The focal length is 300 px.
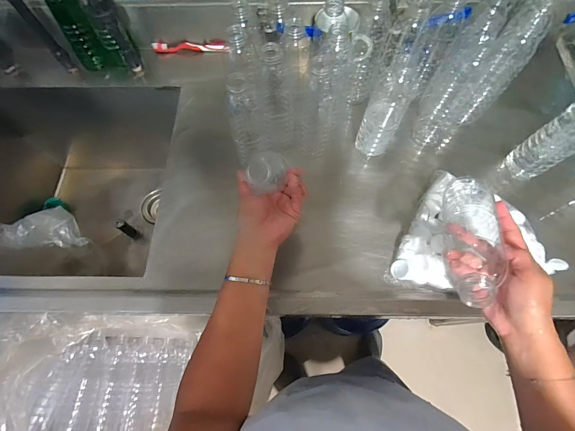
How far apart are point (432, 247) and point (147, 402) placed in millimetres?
732

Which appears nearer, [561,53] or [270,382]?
[270,382]

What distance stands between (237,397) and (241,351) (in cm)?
4.5

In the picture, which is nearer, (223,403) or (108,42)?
(223,403)

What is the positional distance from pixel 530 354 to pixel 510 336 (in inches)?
0.90

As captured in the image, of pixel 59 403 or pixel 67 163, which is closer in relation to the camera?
pixel 59 403

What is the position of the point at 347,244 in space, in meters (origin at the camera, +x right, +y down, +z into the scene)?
(0.118, 0.057, 0.594)

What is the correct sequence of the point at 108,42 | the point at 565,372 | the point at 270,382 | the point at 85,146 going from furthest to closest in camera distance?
the point at 85,146 > the point at 108,42 > the point at 270,382 > the point at 565,372

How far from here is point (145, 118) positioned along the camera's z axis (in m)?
1.317

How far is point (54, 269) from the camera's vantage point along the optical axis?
75.5 cm

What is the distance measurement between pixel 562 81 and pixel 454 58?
36.4 cm

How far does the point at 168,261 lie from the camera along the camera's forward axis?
53.4 cm

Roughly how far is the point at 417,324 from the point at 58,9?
150.7 cm

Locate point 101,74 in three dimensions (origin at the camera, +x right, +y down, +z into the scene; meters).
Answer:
(-0.455, -0.345, 0.734)

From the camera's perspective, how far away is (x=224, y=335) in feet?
1.126

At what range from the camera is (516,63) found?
1.589ft

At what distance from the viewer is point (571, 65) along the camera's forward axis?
66.3 cm

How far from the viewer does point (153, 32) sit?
69.8 centimetres

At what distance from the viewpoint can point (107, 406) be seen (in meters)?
0.704

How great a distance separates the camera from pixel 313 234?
24.41 inches

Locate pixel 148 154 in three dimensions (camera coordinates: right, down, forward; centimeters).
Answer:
(-63.0, -27.6, 135.8)

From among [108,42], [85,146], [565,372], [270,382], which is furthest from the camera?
[85,146]

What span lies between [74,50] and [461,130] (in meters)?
0.860
